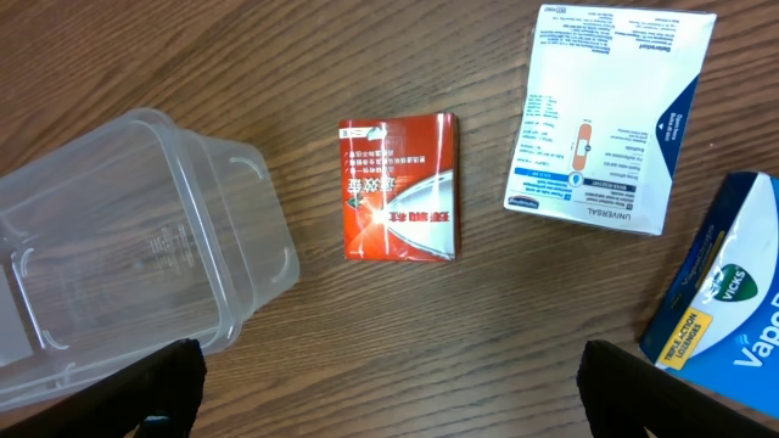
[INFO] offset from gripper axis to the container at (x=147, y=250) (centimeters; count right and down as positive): [-20, 9]
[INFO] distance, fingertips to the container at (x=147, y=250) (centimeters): 31
